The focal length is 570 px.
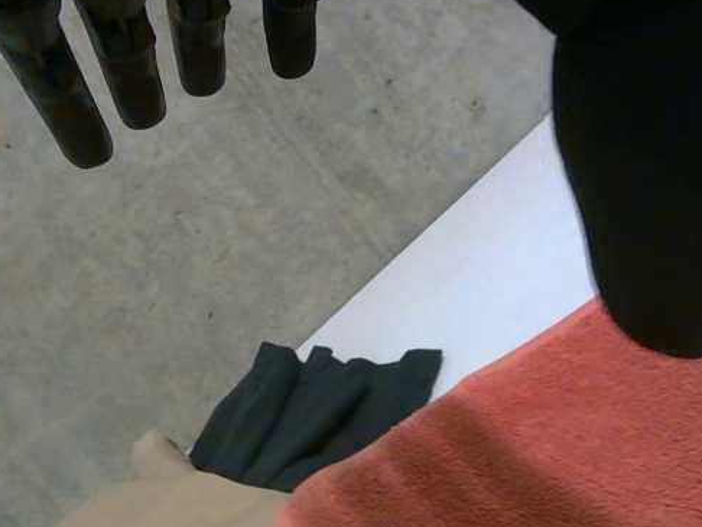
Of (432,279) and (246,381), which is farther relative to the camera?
(432,279)

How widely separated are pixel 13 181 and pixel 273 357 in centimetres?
35.9

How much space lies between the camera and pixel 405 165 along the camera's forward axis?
0.712m

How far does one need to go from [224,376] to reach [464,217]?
1.087 ft

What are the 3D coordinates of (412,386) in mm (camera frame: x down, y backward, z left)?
(85, -392, -42)

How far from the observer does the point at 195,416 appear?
2.105 feet

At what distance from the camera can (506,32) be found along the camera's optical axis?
2.455 ft

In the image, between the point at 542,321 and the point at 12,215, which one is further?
the point at 12,215

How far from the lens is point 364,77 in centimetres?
69.0

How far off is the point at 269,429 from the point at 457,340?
0.152 meters

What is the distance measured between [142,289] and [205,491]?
344mm

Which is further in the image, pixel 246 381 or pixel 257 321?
pixel 257 321

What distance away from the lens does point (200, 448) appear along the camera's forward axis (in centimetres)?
47.9

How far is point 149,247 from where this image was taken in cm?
61.6

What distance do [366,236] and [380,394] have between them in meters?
0.325

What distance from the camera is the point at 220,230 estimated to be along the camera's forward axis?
641mm

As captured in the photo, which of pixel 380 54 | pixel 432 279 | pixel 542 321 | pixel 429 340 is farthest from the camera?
pixel 380 54

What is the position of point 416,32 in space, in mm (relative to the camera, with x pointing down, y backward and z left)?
(-282, -708, -79)

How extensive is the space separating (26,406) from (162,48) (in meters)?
0.416

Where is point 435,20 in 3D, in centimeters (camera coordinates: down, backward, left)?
(-29.8, -71.6, -10.3)

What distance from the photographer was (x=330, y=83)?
676 mm

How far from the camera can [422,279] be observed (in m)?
0.582

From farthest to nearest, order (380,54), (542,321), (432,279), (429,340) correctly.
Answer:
1. (380,54)
2. (432,279)
3. (429,340)
4. (542,321)
